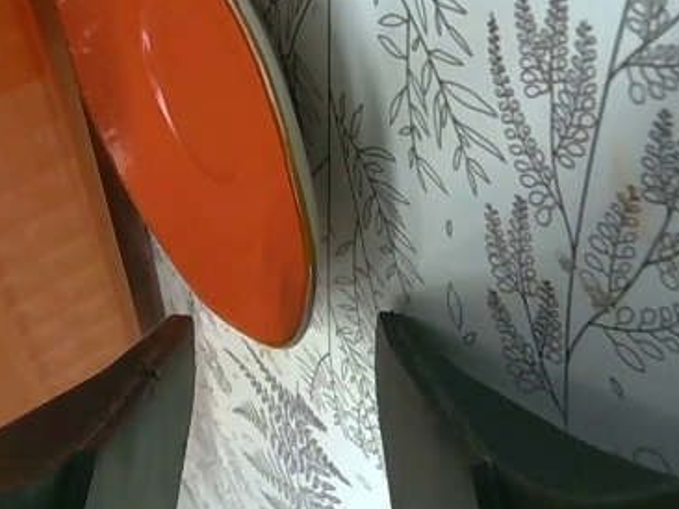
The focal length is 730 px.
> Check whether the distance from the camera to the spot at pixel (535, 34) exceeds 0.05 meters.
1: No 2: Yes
2
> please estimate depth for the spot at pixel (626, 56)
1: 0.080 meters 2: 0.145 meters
1
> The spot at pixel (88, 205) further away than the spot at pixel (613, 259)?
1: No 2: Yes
2
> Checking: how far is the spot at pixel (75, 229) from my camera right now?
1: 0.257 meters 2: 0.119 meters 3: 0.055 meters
1
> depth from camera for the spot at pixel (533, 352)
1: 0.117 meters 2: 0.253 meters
1
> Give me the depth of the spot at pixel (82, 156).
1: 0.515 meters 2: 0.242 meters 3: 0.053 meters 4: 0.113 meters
2
